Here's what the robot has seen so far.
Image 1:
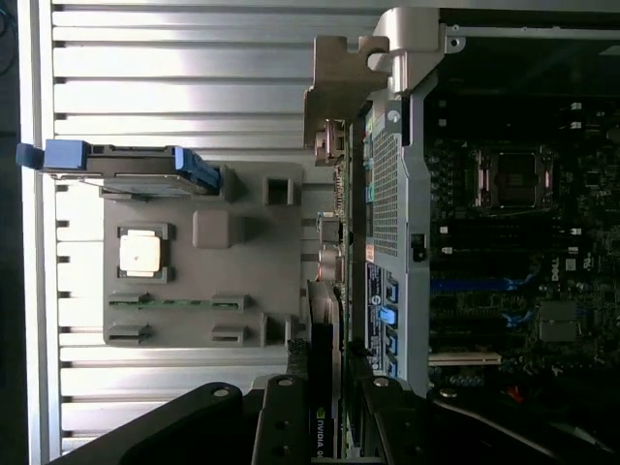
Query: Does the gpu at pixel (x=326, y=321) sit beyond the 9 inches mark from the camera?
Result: No
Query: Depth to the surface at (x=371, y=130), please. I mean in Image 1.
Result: 15.3 inches
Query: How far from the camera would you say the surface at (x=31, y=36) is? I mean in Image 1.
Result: 16.8 inches
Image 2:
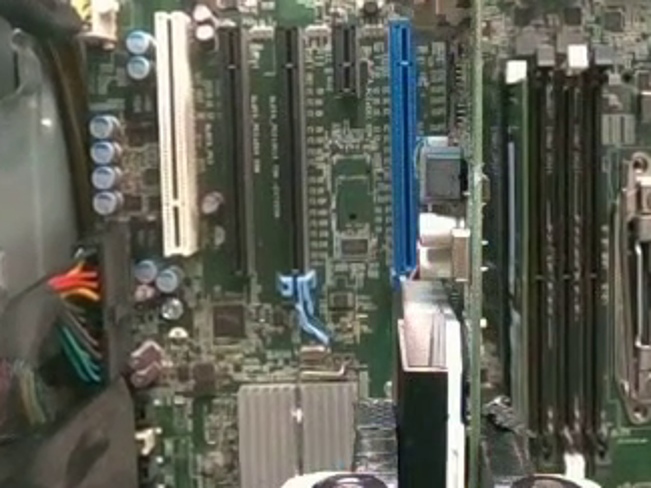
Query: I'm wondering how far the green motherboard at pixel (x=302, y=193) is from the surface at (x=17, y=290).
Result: 3.9 inches
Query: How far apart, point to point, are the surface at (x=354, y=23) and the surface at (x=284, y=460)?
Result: 6.4 inches
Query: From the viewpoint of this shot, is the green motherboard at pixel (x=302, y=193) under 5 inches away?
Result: No
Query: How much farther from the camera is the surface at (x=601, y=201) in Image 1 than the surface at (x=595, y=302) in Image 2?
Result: 5.4 inches
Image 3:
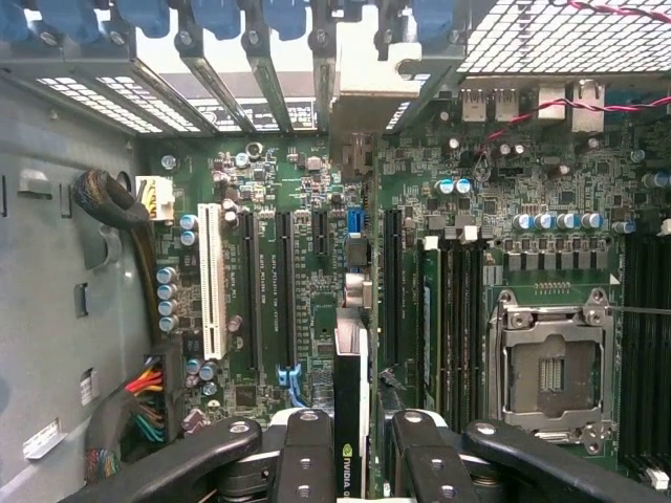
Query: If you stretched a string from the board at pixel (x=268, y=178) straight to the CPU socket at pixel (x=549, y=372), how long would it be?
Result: 7.9 inches
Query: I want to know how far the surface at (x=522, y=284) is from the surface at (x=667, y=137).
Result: 4.7 inches
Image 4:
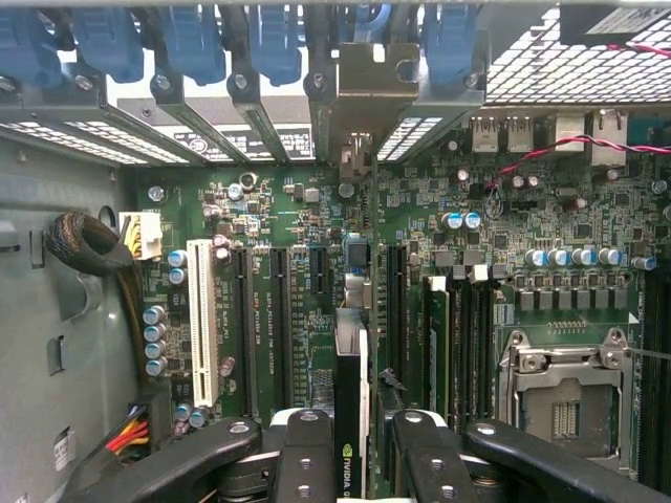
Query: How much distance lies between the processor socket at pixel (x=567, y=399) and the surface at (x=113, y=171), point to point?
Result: 10.6 inches
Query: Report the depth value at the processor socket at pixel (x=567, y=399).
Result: 8.9 inches
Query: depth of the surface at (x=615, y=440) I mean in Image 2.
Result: 11.8 inches
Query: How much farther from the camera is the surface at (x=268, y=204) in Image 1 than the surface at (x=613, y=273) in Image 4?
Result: 7.4 inches
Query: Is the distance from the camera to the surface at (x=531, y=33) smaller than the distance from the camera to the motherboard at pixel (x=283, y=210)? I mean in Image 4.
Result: Yes
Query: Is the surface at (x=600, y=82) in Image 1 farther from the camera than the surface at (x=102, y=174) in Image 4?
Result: Yes
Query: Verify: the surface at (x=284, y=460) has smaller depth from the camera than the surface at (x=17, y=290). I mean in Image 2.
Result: No
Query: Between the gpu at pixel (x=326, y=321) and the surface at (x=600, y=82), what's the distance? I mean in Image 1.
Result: 16.4 inches
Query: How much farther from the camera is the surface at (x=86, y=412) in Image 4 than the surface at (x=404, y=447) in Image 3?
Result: 3.5 inches
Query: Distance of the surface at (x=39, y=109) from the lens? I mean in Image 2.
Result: 10.8 inches
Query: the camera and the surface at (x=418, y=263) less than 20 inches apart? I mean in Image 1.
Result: Yes
